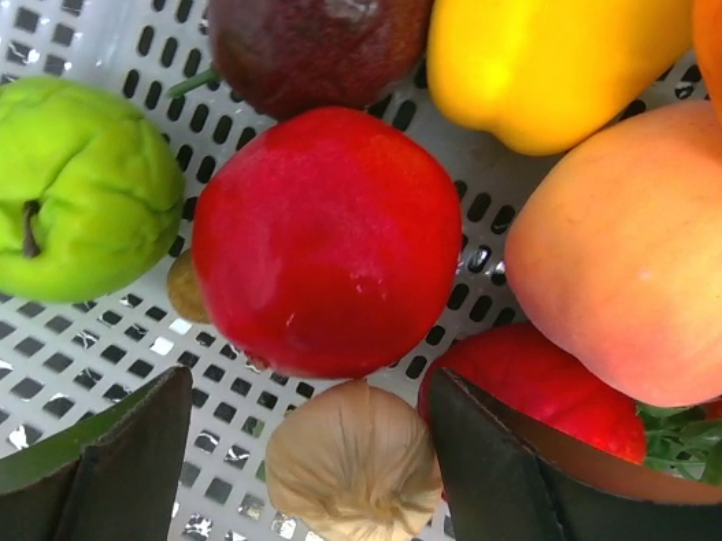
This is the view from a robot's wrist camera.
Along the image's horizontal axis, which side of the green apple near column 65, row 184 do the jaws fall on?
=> right
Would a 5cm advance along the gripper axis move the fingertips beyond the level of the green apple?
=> yes
